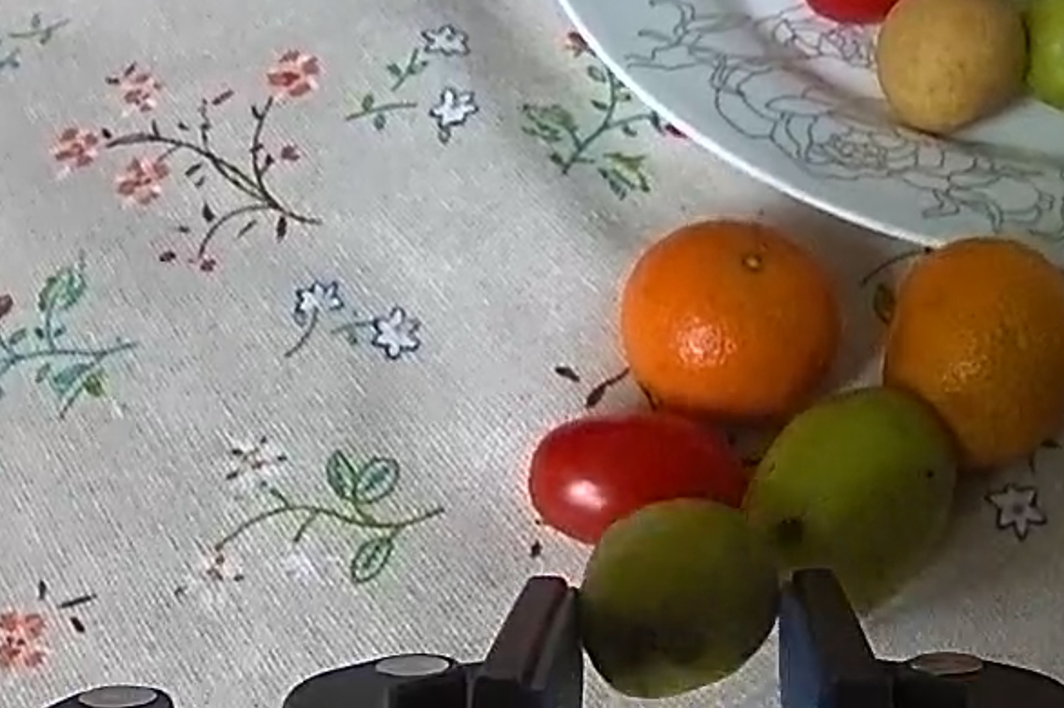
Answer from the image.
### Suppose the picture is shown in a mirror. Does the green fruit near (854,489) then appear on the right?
No.

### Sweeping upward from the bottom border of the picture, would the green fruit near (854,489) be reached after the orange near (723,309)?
No.

